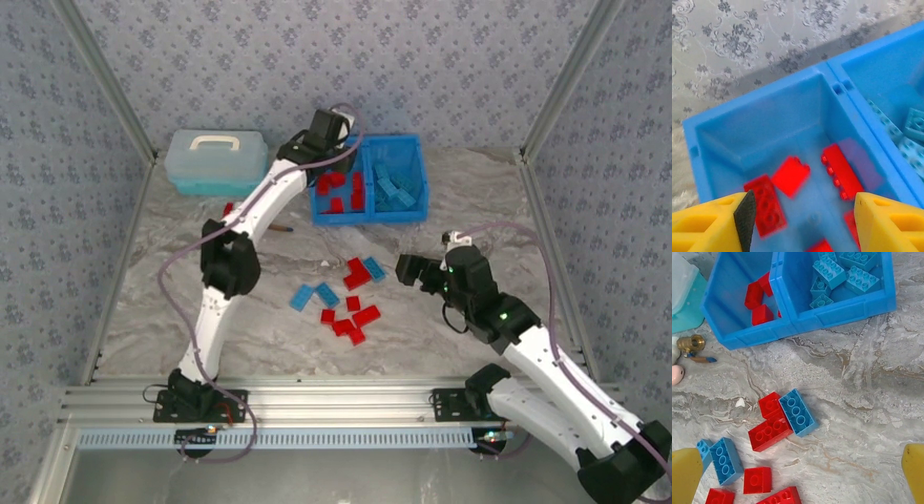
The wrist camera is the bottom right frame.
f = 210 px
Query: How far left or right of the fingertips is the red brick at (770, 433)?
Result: Left 1.7 in
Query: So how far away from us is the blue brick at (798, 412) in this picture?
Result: 11.8 in
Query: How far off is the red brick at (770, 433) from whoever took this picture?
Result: 11.9 in
